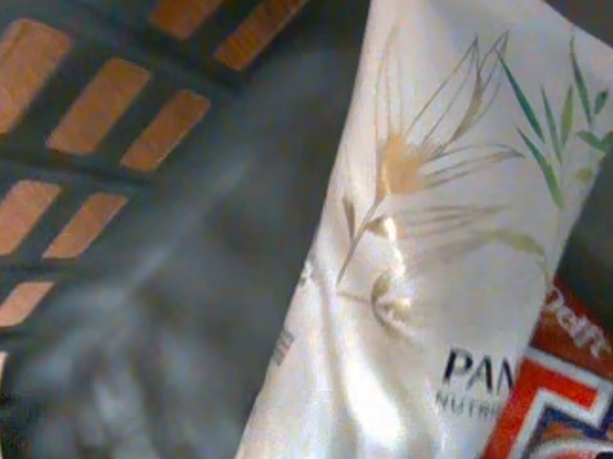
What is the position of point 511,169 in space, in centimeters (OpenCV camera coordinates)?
(3.5, -1.0, 10.5)

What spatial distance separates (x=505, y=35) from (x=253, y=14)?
0.064 m

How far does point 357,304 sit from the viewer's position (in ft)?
0.372

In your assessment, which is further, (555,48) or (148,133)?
(148,133)

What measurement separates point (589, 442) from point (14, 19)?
0.135m

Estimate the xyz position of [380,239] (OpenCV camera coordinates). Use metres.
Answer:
(0.013, 0.002, 0.109)

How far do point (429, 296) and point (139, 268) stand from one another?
111 millimetres

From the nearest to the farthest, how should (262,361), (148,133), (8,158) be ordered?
(8,158)
(148,133)
(262,361)

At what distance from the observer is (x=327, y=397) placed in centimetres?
11.9

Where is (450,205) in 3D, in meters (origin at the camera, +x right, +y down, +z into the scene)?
(0.024, -0.004, 0.104)

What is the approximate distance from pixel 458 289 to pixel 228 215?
0.091m

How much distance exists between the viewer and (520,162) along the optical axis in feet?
0.348

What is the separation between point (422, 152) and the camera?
10.4 cm

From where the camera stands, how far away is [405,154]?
0.105 metres

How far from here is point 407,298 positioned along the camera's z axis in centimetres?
10.6

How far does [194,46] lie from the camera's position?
0.142m

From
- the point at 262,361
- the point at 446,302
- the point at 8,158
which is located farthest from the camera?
the point at 262,361

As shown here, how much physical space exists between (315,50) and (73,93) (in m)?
0.064

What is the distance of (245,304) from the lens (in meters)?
0.179

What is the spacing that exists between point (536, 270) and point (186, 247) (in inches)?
4.28

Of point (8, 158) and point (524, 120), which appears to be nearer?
point (524, 120)

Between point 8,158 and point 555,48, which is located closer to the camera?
point 555,48

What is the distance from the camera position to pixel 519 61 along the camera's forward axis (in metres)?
0.105
